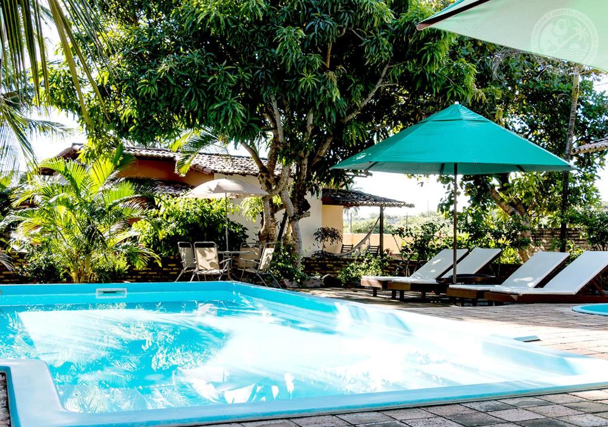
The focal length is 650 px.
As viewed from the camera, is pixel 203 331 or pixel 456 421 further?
pixel 203 331

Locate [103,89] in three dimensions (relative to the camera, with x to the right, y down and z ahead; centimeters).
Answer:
(-402, -248, 1302)

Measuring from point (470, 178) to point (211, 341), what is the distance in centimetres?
867

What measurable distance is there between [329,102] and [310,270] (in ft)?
15.8

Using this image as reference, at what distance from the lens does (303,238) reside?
71.8 feet

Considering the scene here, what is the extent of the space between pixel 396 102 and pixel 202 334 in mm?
7984

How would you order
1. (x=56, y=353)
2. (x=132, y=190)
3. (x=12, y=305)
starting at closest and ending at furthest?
1. (x=56, y=353)
2. (x=12, y=305)
3. (x=132, y=190)

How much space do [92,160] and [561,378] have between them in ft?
38.8

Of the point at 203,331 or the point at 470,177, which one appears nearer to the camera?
the point at 203,331

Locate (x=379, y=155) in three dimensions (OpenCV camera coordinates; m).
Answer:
(1.06, -0.82, 9.13)

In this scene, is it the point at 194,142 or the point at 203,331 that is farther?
the point at 194,142

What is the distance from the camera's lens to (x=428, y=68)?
12070 millimetres

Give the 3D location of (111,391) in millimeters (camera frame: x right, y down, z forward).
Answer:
(-1530, 1421, 5184)

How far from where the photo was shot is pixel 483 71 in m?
14.6

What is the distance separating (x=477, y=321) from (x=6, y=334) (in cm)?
548

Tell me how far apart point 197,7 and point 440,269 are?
6282mm

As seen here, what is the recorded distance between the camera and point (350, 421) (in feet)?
9.90

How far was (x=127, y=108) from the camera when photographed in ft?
38.8

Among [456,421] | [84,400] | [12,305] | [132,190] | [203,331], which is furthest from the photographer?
[132,190]

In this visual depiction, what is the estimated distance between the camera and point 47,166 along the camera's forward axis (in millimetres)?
12164

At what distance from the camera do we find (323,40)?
11570 millimetres

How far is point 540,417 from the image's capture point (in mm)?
3070

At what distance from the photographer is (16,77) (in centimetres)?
287
